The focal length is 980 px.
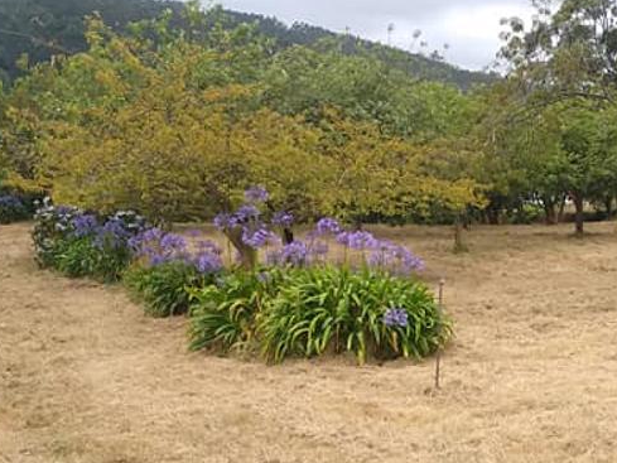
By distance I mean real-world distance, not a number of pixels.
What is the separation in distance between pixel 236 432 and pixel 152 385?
171cm

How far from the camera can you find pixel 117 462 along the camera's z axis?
203 inches

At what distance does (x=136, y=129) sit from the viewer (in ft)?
42.0

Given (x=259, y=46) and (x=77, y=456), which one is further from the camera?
(x=259, y=46)

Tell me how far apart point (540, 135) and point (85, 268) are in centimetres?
888

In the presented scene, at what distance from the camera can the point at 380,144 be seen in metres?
14.7

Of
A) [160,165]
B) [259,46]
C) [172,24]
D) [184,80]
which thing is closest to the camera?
[160,165]

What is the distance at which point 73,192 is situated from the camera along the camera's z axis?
13.4m

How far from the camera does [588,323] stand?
959cm

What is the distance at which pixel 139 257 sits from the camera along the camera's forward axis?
14.0 meters

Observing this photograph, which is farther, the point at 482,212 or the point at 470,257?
the point at 482,212

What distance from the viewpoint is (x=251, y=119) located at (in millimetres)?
13284

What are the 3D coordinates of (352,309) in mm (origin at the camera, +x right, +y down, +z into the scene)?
(381, 664, 8299)

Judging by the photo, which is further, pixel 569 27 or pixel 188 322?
pixel 569 27

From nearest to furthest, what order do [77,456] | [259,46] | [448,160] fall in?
1. [77,456]
2. [448,160]
3. [259,46]

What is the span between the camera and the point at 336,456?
5.11 metres

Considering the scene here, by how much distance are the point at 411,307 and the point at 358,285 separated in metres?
0.55

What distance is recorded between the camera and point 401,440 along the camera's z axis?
534 centimetres

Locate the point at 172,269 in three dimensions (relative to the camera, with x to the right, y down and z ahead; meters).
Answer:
(-1.53, 0.44, 11.53)

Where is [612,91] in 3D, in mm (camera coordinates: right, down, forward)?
(5175, -2404, 16162)

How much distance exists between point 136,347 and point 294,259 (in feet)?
5.80

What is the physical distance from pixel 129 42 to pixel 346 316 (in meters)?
11.0

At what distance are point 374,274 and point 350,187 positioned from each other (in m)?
4.73
